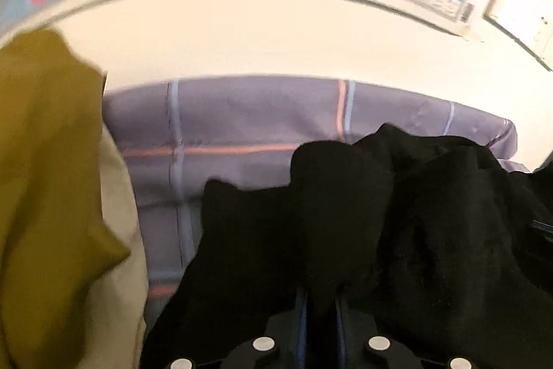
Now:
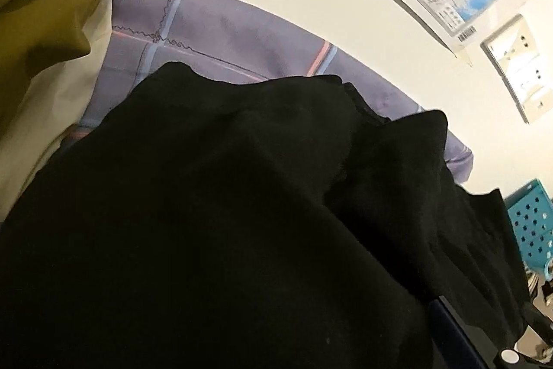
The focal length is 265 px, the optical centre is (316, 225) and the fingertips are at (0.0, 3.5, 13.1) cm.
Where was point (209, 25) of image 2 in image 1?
[218, 111]
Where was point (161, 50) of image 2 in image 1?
[185, 163]
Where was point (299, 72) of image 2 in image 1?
[328, 124]
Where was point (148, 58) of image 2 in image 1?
[177, 179]
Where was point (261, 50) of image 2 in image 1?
[281, 115]
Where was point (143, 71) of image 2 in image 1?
[180, 197]
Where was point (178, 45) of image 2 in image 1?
[198, 143]
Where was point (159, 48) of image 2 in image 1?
[183, 163]
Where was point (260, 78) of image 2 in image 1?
[293, 145]
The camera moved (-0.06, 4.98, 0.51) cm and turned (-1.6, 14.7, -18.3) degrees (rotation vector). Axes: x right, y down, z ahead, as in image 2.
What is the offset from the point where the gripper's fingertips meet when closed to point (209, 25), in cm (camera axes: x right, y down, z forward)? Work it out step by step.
Match in image 1: (218, 111)
Lens distortion: too large to triangulate
Estimated depth ≈ 18.6 cm
Right of the camera ≈ -10.4 cm
Down from the camera ≈ -19.4 cm
From the fingertips = (right, down, depth) - fingertips = (-10.4, -19.4, 18.6) - (0.0, 3.5, 13.1) = (-10.4, -22.9, 5.5) cm
Between the fingers? no
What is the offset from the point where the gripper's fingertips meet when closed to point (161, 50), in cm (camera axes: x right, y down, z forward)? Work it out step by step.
Match in image 1: (185, 163)
Lens distortion: too large to triangulate
Estimated depth ≈ 15.2 cm
Right of the camera ≈ -12.7 cm
Down from the camera ≈ -14.3 cm
From the fingertips = (right, down, depth) - fingertips = (-12.7, -14.3, 15.2) - (0.0, 3.5, 13.1) = (-12.7, -17.8, 2.1) cm
Between the fingers? no
